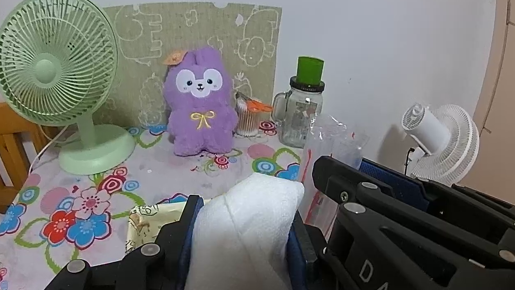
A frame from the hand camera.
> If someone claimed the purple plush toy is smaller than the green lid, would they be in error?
Yes
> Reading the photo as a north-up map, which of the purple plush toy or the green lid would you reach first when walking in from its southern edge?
The purple plush toy
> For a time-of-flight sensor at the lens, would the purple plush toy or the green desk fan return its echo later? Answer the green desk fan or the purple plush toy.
The purple plush toy
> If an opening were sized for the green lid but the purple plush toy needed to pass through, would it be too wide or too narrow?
Too narrow
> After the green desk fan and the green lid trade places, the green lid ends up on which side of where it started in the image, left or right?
Left
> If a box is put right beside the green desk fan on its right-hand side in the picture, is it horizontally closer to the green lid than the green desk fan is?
Yes
